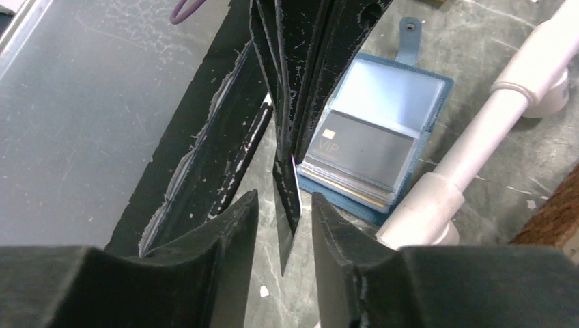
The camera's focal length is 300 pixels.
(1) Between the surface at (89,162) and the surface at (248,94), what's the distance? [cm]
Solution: 23.3 cm
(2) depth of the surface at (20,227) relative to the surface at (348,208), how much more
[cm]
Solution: 11.2 cm
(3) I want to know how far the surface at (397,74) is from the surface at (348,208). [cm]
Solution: 14.0 cm
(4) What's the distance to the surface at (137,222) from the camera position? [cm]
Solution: 33.7 cm
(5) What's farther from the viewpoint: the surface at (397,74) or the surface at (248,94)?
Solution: The surface at (248,94)
